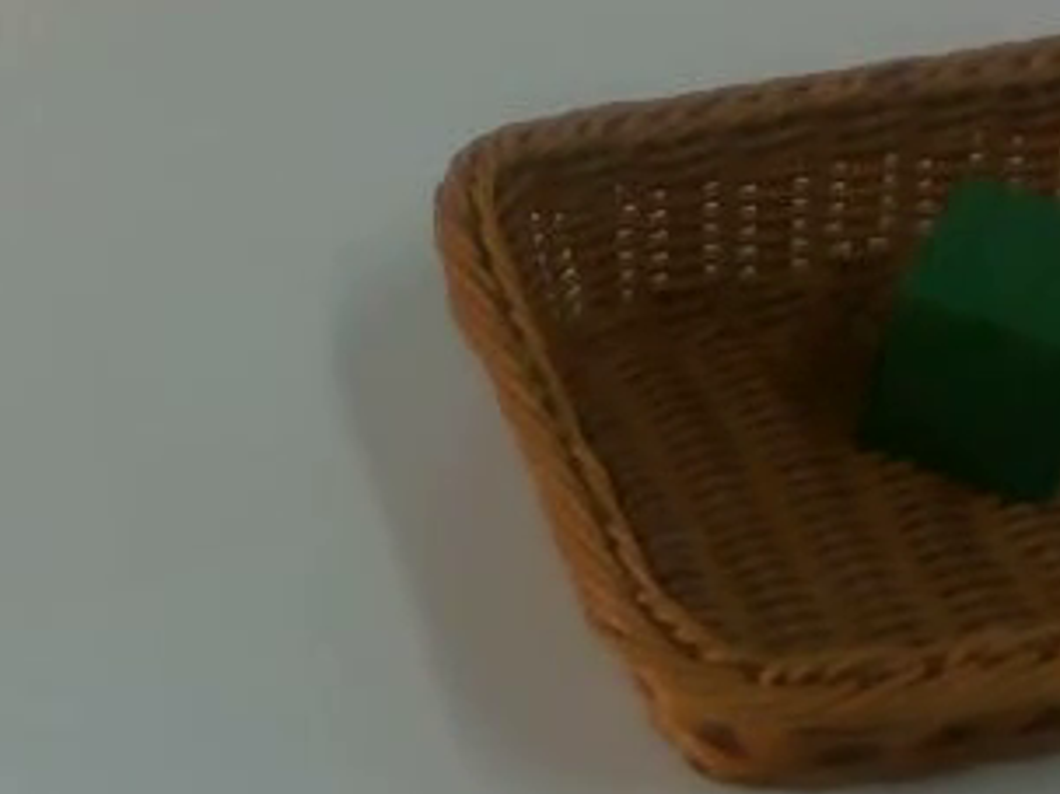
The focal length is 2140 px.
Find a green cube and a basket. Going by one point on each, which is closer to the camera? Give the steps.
Green cube: pixel (1026, 288), depth ~ 49.4 cm
Basket: pixel (676, 271), depth ~ 55.5 cm
Comparison: 49.4 < 55.5
Answer: green cube
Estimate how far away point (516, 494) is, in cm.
54.3
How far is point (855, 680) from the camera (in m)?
0.418
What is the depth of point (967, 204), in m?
0.513
